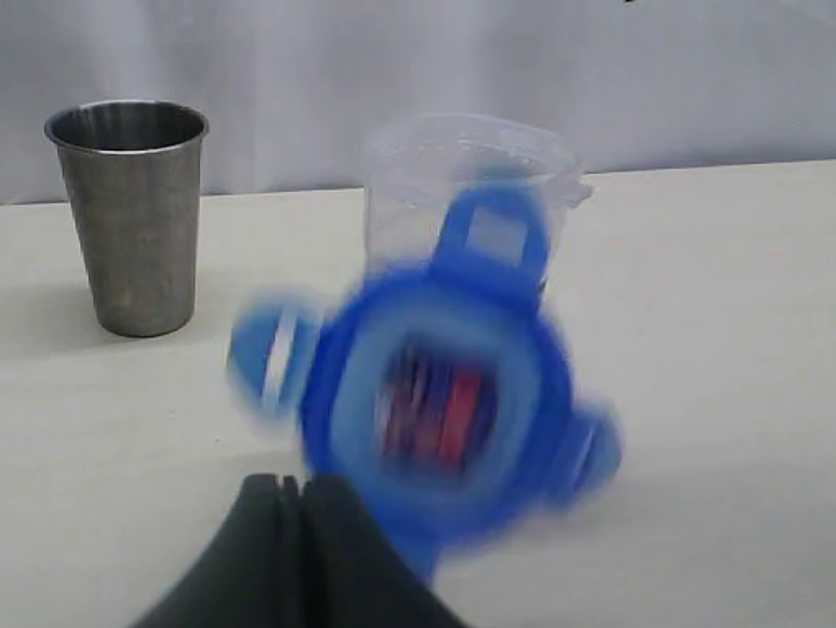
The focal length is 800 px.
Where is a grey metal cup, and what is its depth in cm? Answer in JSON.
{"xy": [131, 154], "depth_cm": 42.6}
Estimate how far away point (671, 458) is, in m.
0.425
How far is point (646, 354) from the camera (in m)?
0.507
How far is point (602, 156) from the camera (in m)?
0.764
